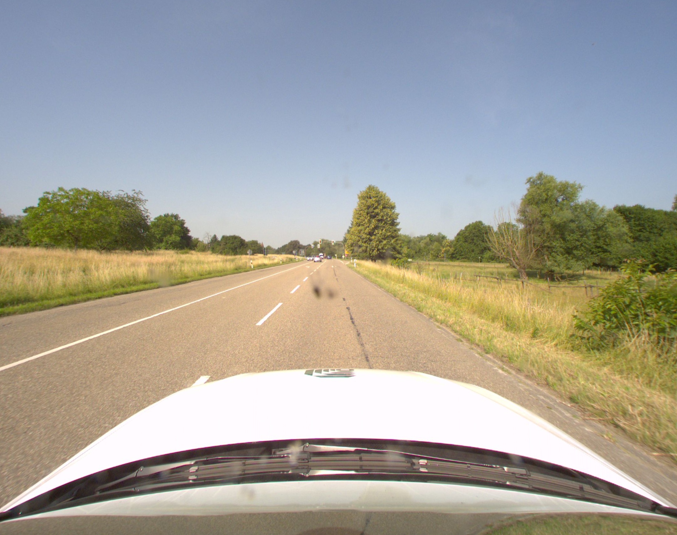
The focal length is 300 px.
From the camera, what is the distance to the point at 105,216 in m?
32.1

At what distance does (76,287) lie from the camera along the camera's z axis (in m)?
12.4

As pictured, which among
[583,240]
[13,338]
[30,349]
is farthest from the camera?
[583,240]

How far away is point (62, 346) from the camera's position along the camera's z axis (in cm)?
492

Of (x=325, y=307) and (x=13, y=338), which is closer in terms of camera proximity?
(x=13, y=338)

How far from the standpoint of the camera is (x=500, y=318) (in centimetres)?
827

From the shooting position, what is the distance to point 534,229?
52.9 m

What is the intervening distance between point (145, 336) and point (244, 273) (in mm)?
21391

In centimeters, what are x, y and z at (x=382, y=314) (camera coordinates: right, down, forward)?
(109, 118, 783)

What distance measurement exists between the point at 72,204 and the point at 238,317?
35.7 m

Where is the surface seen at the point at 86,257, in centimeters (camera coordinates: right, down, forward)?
(-2149, -81, 2476)

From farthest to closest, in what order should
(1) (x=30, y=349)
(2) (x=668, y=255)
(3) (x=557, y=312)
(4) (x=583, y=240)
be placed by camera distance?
(2) (x=668, y=255) > (4) (x=583, y=240) > (3) (x=557, y=312) > (1) (x=30, y=349)

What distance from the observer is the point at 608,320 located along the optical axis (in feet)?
18.6

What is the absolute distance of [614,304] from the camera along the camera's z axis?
5989 millimetres

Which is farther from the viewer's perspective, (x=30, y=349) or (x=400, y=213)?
(x=400, y=213)

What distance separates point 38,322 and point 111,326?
216 centimetres

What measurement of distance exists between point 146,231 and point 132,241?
3.93m

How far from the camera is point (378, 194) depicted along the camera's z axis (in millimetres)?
51596

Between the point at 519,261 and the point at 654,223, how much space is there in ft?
138

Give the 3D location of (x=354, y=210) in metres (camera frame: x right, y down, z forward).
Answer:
(2.71, -10.12, 53.88)

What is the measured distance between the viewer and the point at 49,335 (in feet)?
18.4

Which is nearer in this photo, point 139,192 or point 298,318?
point 298,318

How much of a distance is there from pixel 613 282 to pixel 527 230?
5060cm
